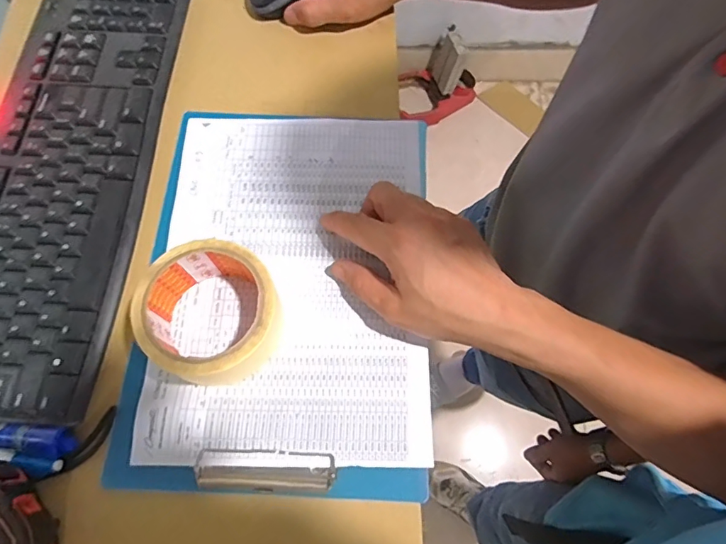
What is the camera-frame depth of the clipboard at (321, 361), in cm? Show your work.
Opposite edges: (268, 115), (268, 493)
True span across the line of sight: about 30.1 cm
Span in the image = 493 - 115 = 378 px
Focal length: about 490 px
Distance from the camera = focal length * true span / span in the image = 490 * 30.1 / 378 = 39.0 cm
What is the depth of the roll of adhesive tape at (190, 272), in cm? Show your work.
Opposite edges: (129, 315), (283, 315)
True span across the line of sight: about 11.2 cm
Span in the image = 283 - 129 = 154 px
Distance from the camera = focal length * true span / span in the image = 490 * 11.2 / 154 = 35.6 cm
